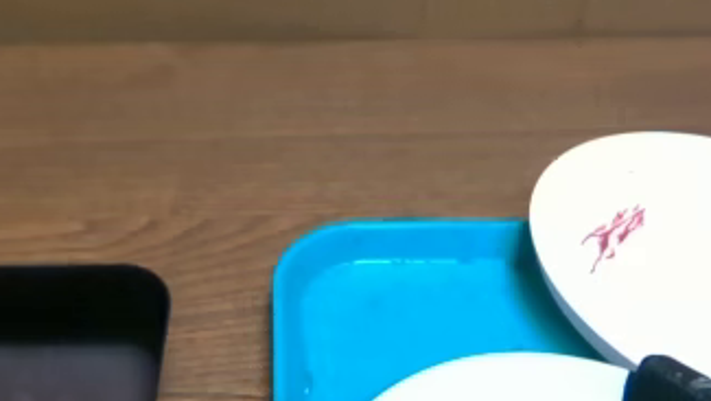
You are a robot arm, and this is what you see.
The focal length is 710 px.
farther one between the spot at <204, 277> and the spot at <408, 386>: The spot at <204, 277>
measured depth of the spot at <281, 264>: 34.7 cm
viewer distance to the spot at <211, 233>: 38.6 cm
